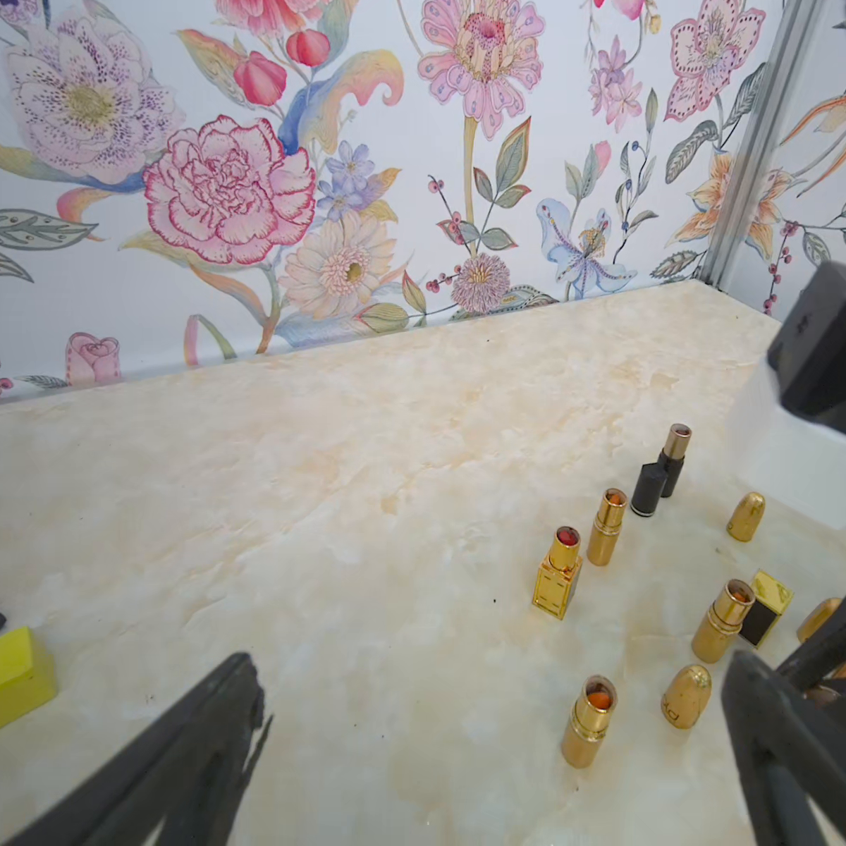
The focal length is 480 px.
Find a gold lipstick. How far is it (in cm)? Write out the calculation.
Location: (605, 533)
Opposite edges: (595, 565), (618, 489)
Apparent span = sqrt((618 - 595)^2 + (565 - 489)^2) = 79 px
Physical span: about 5.8 cm
Distance from the camera = focal length * physical span / apparent span = 480 * 5.8 / 79 = 35.2 cm
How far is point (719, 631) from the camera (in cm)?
28.3
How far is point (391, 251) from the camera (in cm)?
59.2
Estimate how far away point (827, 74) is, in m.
0.68
